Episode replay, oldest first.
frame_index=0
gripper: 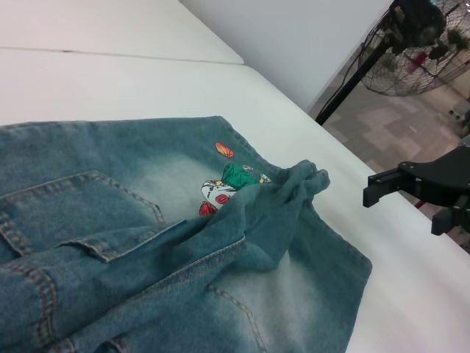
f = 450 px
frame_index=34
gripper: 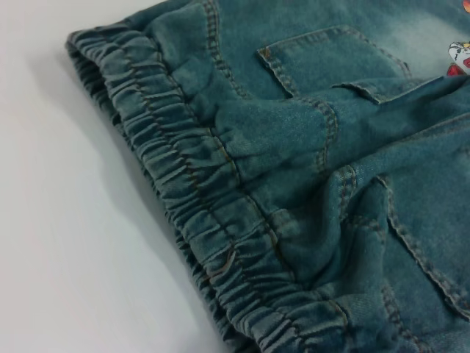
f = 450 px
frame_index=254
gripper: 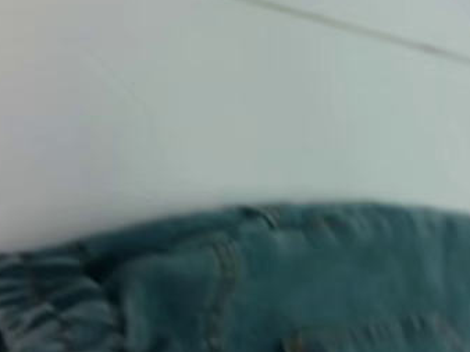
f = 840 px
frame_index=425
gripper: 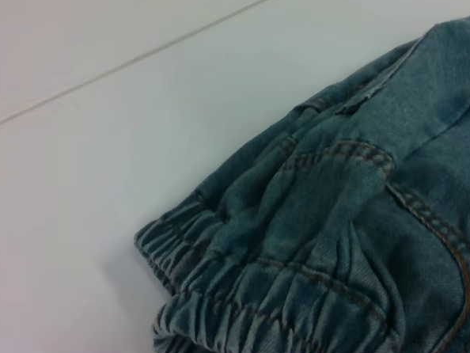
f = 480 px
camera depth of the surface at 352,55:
327 millimeters
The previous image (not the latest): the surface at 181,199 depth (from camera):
346 millimeters
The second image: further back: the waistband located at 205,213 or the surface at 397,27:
the surface at 397,27
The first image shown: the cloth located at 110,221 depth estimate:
343 millimeters
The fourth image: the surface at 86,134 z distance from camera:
292 millimeters
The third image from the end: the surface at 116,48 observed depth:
245 millimeters
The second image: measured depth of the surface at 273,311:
206 millimeters
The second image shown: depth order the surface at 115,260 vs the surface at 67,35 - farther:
the surface at 67,35
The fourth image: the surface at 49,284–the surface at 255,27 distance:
221 millimeters
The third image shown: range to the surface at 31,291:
259 millimeters
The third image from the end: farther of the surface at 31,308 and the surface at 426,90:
the surface at 426,90
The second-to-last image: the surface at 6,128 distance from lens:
312 millimeters
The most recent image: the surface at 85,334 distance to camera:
222 millimeters
